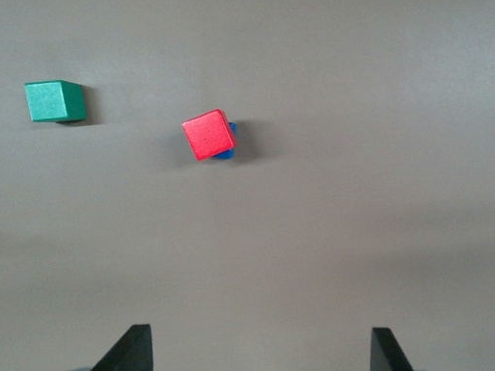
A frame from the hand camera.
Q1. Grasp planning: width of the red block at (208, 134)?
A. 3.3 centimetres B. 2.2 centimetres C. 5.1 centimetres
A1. C

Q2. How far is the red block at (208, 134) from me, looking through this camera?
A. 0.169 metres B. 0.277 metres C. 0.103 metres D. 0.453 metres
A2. D

